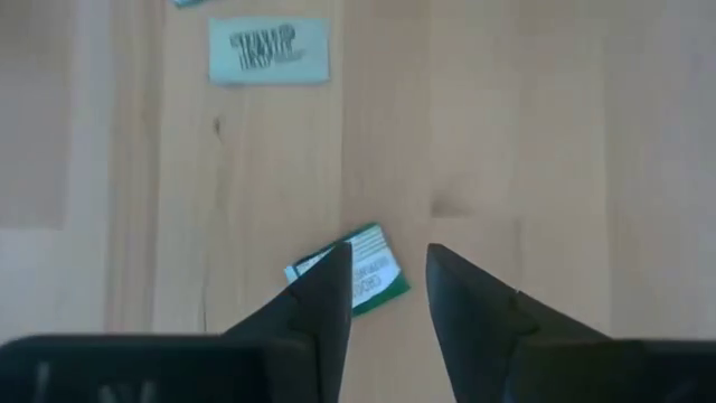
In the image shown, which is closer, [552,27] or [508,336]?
[508,336]

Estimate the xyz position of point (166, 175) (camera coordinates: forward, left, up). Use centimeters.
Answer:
(18.3, 9.7, 1.3)

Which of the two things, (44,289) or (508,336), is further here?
(44,289)

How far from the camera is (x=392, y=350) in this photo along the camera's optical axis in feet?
0.590

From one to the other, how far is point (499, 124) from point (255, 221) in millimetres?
135

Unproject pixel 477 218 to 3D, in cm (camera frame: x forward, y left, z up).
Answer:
(18.5, -6.1, -0.9)

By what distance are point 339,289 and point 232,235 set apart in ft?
0.397

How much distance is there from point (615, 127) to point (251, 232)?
0.650ft

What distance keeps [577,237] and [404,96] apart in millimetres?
115

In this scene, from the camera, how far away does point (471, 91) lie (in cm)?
19.0

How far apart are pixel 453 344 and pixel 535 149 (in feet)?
0.445

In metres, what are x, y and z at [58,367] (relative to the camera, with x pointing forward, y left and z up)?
(0.035, 0.029, -0.016)

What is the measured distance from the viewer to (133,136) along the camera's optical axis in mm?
184

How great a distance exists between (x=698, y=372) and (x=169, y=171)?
7.83 inches

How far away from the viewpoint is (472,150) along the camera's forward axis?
188 mm

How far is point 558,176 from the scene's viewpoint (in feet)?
0.617

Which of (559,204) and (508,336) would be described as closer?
(508,336)

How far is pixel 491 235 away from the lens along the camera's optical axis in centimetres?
18.5

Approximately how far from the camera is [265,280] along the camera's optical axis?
181mm

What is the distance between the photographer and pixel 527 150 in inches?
7.42

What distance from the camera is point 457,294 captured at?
85 mm
